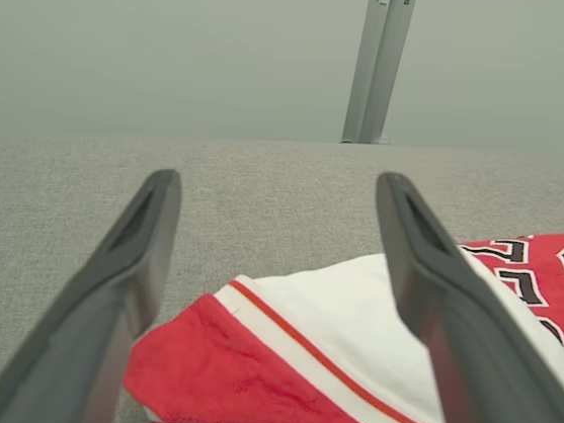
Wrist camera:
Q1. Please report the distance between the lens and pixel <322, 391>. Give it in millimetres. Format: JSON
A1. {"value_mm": 199}

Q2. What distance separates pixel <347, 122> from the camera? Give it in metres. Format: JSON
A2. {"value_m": 0.830}

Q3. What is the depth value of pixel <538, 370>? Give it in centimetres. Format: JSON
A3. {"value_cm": 6.8}

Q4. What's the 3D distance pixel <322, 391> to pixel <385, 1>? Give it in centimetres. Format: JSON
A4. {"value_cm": 66.8}

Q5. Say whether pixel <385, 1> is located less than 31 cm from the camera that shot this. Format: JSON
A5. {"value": false}

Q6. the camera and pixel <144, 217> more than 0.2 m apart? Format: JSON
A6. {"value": false}

